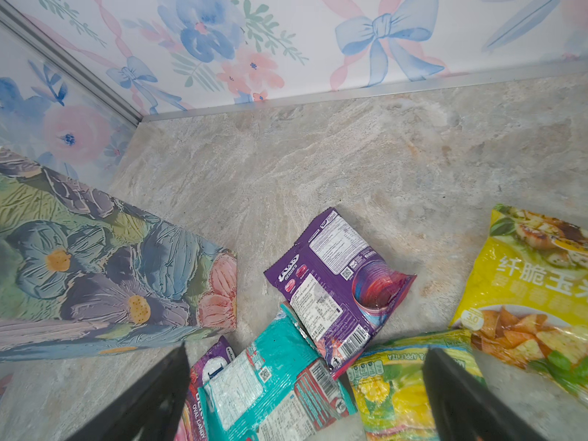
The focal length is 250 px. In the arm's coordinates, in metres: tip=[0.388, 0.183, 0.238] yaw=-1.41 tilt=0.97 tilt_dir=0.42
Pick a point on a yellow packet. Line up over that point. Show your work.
Yellow packet: at (558, 305)
Where the gripper would land: (370, 354)
Offset right in the picture ~ 0.162 m
Offset up in the picture ~ 0.035 m
Picture right, in the arm's axes = (cos(yaw), sin(yaw)) = (cos(-1.41), sin(-1.41)) = (0.160, -0.987)
Picture up, in the arm's axes = (-sin(yaw), cos(yaw)) = (0.987, 0.160)
Move = offset right * picture right + offset up * picture up = 0.162 * (0.160, -0.987) + 0.035 * (0.987, 0.160) = (0.060, -0.154) m
Goal = tip + move = (0.388, 0.183) + (0.060, -0.154) = (0.448, 0.029) m
Distance to move = sqrt(0.060**2 + (-0.154)**2) = 0.165 m
Already lined up (within 0.02 m)? 0.165 >= 0.02, so no
